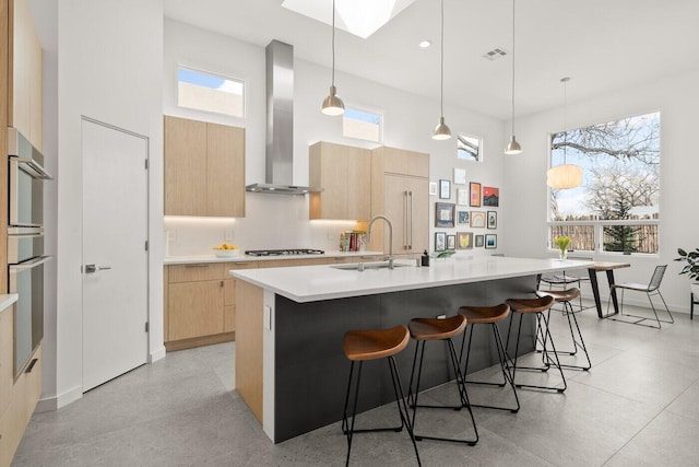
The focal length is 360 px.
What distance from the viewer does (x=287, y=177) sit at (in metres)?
4.69

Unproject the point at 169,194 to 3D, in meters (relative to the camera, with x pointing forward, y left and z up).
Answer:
(3.79, 1.89, 0.41)

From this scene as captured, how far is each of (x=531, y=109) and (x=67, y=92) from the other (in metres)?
7.39

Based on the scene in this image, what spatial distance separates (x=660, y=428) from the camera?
2215 millimetres

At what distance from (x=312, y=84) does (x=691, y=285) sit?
602 cm

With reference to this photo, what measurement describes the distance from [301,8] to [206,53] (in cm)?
132

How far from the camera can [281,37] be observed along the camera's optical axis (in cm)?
453

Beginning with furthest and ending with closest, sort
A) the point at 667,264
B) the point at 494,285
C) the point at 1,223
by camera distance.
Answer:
the point at 667,264
the point at 494,285
the point at 1,223

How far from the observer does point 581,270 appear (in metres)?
6.10

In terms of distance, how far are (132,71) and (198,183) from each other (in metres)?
1.22

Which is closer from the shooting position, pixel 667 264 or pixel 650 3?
pixel 650 3

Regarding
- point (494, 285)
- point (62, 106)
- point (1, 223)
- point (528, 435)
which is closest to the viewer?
point (1, 223)

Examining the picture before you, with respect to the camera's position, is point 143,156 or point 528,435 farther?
point 143,156

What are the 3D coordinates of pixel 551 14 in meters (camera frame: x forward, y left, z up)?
(4.02, -2.25, 2.44)

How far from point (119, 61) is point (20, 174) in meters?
1.52

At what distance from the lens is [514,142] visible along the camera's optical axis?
420 centimetres

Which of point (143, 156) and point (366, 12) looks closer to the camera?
point (143, 156)

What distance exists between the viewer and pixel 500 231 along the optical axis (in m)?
7.81

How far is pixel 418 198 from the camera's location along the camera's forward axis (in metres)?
5.70

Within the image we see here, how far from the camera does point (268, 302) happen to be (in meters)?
2.10

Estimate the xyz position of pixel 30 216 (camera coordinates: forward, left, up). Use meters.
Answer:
(2.12, 1.88, 0.10)

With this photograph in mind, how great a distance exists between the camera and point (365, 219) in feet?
17.5

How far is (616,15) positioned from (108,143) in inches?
209
